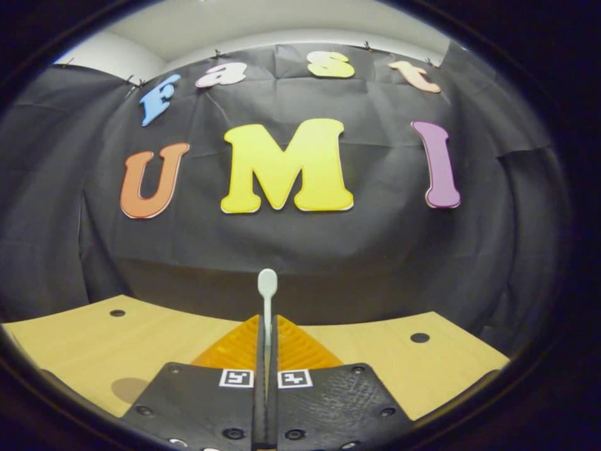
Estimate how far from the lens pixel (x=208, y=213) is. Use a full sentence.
Pixel (x=208, y=213) sits 514 mm from the camera.
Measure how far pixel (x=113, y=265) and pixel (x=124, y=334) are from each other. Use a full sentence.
Between pixel (x=113, y=265) and pixel (x=124, y=334), the distance is 382 mm.
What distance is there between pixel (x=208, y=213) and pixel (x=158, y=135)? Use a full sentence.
The actual distance between pixel (x=208, y=213) and pixel (x=158, y=135) is close to 463 mm.
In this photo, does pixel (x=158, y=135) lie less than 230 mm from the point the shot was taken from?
No.
